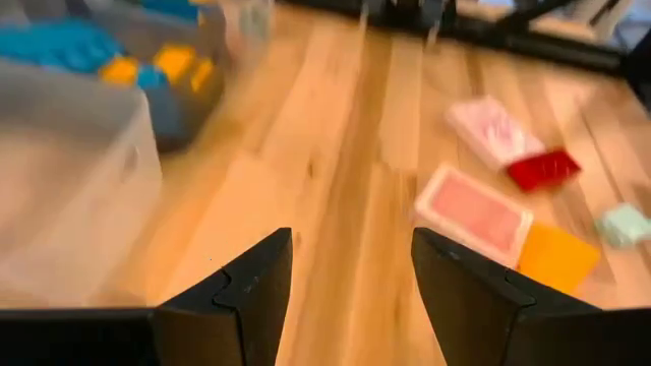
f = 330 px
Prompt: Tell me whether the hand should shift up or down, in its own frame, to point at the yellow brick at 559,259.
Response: down

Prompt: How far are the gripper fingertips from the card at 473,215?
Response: ~20.8 cm

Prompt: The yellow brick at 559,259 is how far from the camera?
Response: ~23.7 cm

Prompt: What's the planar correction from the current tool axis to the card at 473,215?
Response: 11.4 cm to the right; 6.4 cm down

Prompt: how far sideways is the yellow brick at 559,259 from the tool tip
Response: 15.9 cm to the right

